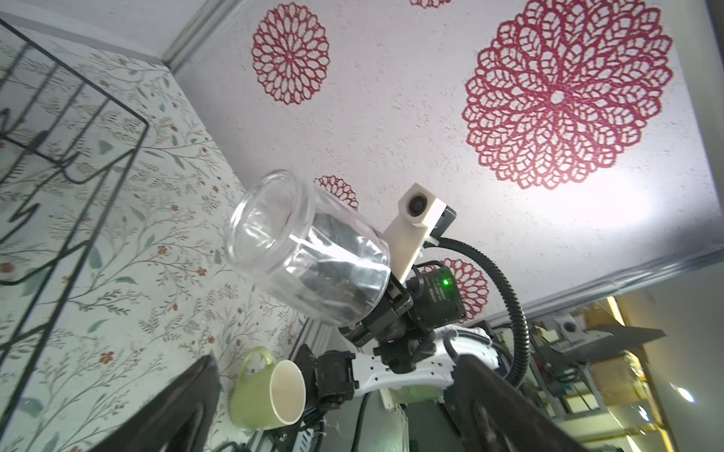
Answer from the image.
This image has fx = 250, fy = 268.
| point (262, 81) depth (from camera) (cm) | 66.0 |
| point (581, 145) behind point (89, 193) (depth) (cm) | 19.8 |
| point (89, 193) / point (528, 157) distance (cm) | 83.4 |
| est. distance point (262, 81) to point (170, 145) (cm) | 27.8 |
| point (170, 145) camera range (cm) | 52.8 |
| depth at point (528, 157) (cm) | 58.9 |
| depth order point (109, 368) vs point (554, 193) - farther | point (554, 193) |
